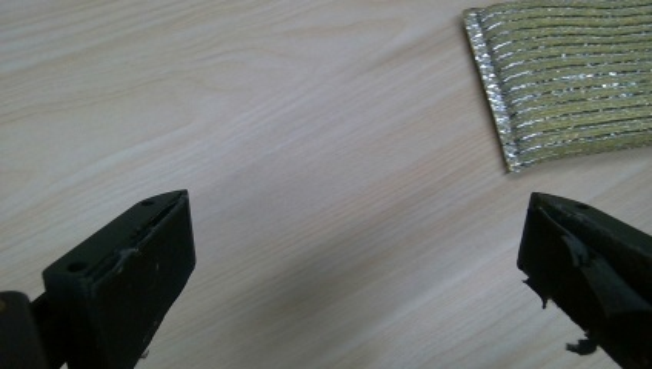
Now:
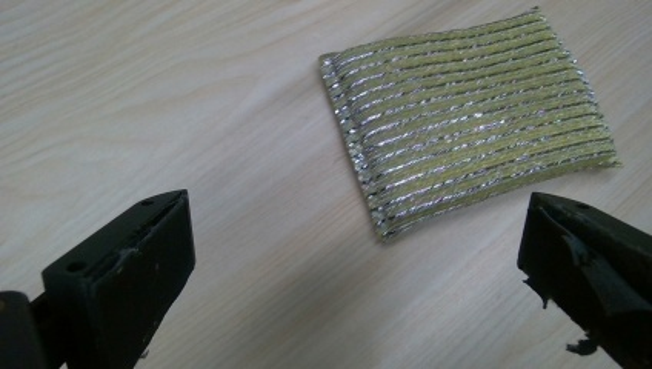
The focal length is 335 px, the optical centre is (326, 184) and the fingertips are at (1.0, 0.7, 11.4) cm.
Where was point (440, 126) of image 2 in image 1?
[577, 78]
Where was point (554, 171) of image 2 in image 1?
out of view
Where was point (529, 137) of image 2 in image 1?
out of view
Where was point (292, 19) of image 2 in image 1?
out of view
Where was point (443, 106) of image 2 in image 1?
[581, 62]
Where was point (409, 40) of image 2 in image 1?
[551, 3]
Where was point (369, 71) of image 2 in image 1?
[514, 25]
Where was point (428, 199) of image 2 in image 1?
[562, 137]
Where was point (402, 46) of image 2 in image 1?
[545, 7]
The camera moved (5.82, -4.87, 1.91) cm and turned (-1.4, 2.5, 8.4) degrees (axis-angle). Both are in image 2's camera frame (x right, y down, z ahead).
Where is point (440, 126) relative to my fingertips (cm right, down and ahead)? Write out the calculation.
Match in image 1: (577, 78)
Lens distortion: small
Without the rotation = (577, 78) rotated by (1.4, -2.5, -8.4) degrees = (539, 38)
Parallax in x = 539 − 440 = 99 px
Pixels from centre = 539 − 326 = 213 px
Depth = (focal length × move right − pixels from centre × move ahead) ÷ parallax = (335 × 5.82 − 213 × 1.91) ÷ 99 = (1949.7 − 406.83) ÷ 99 = 1542.87 ÷ 99 = 15.6 cm
Right of the camera = (x − centre x) × depth ÷ focal length = (440 − 326) × 15.6 ÷ 335 = 5.3 cm
Down from the camera = (y − centre y) × depth ÷ focal length = (126 − 184) × 15.6 ÷ 335 = -2.7 cm
From the fingertips = (right, down, depth) − fingertips = (5.3, -2.7, 15.6) − (1.0, 0.7, 11.4) = (4.3, -3.4, 4.2) cm
Is that point where the fingertips would close? no
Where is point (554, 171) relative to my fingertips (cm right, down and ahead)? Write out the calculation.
Match in image 1: out of view, so can't triangulate
Depth ≈ 15.6 cm
Right of the camera = (x − centre x) × depth ÷ focal length = (554 − 326) × 15.6 ÷ 335 = 10.6 cm
Down from the camera = (y − centre y) × depth ÷ focal length = (171 − 184) × 15.6 ÷ 335 = -0.6 cm
From the fingertips = (right, down, depth) − fingertips = (10.6, -0.6, 15.6) − (1.0, 0.7, 11.4) = (9.6, -1.3, 4.2) cm
Is that point where the fingertips would close? no
